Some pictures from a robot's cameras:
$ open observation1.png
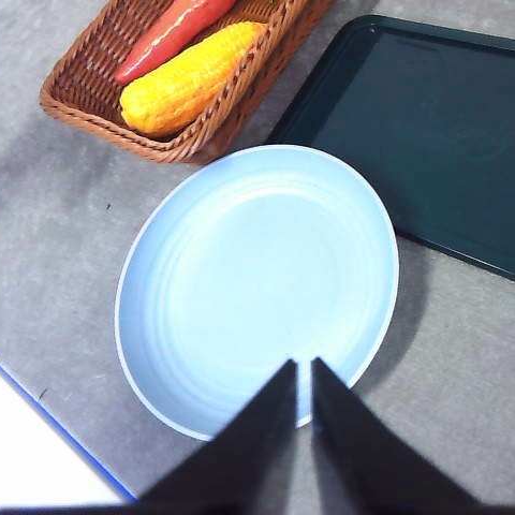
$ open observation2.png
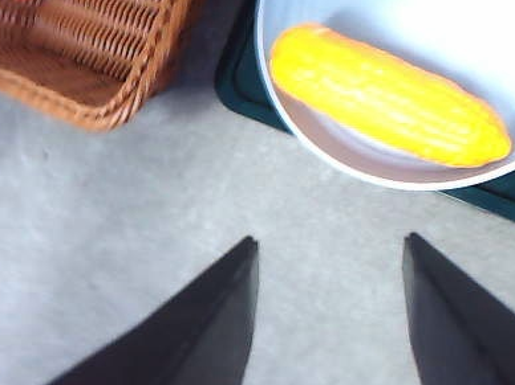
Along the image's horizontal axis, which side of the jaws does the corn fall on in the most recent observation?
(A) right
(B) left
A
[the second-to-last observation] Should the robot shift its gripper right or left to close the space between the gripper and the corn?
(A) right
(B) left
B
